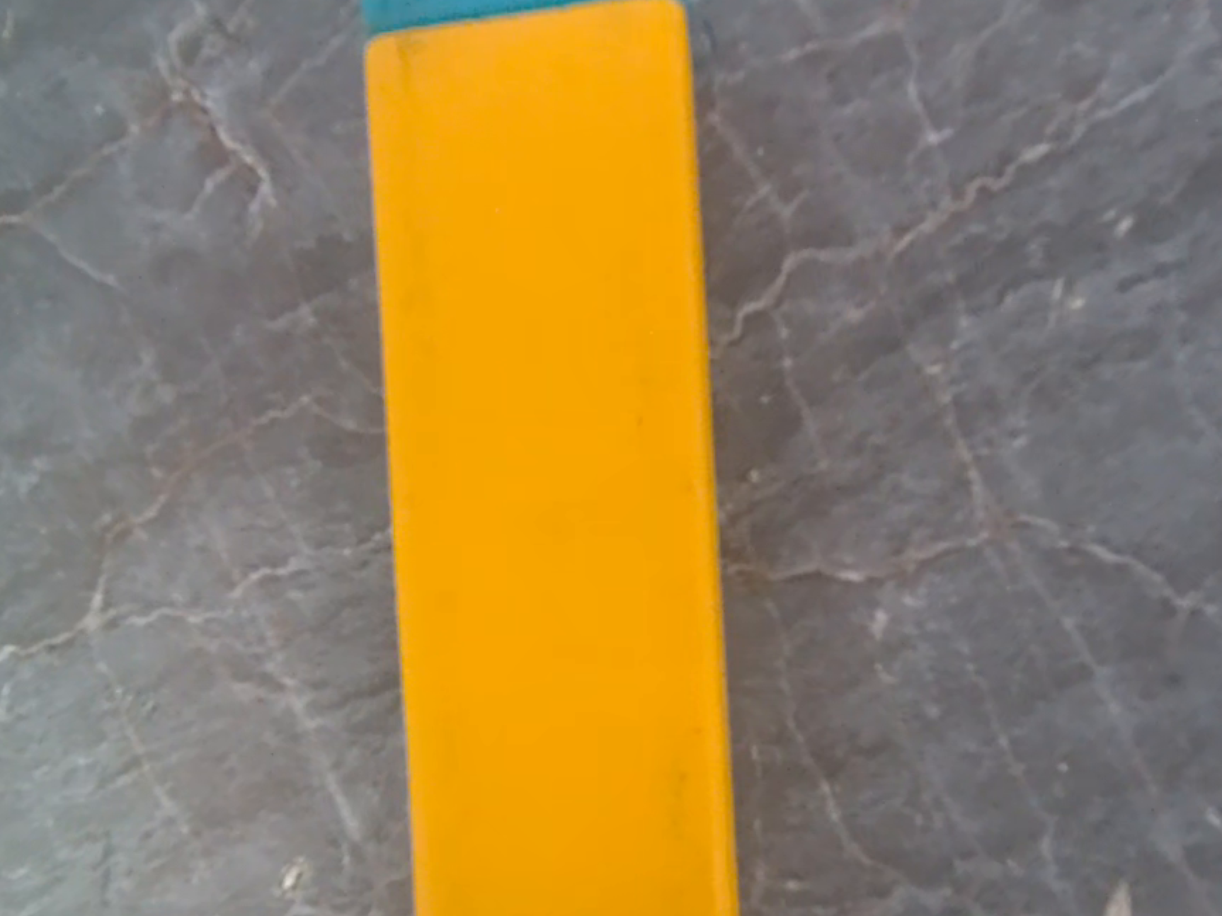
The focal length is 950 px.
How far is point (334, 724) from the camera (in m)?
0.104
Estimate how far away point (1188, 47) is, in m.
0.091
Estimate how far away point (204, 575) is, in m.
0.106
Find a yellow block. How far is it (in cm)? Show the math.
Position in the image: (534, 160)
Endpoints: (395, 557), (715, 538)
Apparent span = √((715 − 395)² + (557 − 538)²) = 321 px
Physical span ≈ 2.9 cm
Depth = focal length × physical span ÷ apparent span = 950 × 2.9 ÷ 321 = 8.6 cm
